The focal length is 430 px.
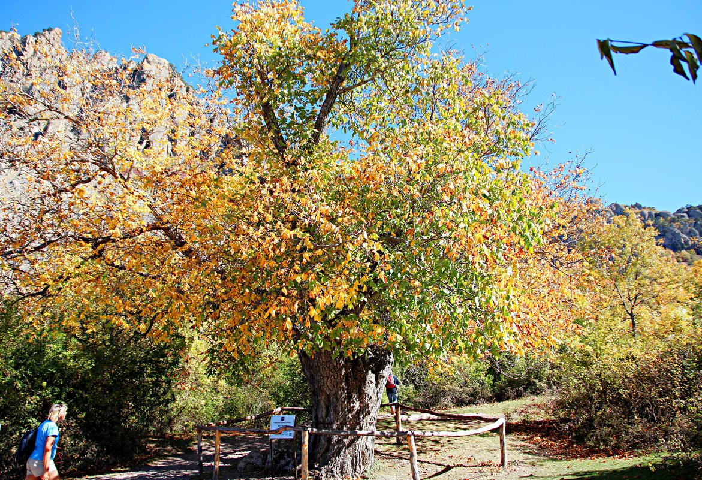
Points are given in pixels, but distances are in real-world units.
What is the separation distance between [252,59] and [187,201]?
351 cm

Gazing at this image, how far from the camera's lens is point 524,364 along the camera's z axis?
56.6 feet

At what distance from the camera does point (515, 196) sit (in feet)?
22.5

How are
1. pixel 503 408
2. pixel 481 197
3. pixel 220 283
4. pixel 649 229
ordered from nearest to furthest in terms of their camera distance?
1. pixel 481 197
2. pixel 220 283
3. pixel 503 408
4. pixel 649 229

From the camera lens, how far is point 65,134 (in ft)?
32.5

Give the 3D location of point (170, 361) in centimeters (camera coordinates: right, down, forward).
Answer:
(-517, 349, 1227)

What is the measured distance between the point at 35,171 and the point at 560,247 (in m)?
15.4

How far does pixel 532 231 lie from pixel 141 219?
7.87 m

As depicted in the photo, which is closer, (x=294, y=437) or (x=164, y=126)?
(x=294, y=437)

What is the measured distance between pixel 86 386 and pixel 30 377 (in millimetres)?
1177

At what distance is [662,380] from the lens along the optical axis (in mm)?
8898

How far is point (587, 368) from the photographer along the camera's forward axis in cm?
1090

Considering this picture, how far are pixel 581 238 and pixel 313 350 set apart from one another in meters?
15.9

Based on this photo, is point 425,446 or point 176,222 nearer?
point 176,222

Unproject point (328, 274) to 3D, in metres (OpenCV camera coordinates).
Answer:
(-0.38, 0.56, 7.06)

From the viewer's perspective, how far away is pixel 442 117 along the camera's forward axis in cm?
885

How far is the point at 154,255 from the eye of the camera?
9.28m

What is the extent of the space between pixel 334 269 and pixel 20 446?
5219mm

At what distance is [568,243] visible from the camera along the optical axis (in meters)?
17.1

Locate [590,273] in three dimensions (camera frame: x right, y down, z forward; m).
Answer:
(7.33, 1.03, 13.13)

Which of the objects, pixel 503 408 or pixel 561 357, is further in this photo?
pixel 503 408

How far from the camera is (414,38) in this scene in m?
8.95

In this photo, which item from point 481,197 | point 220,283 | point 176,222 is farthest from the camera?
point 176,222
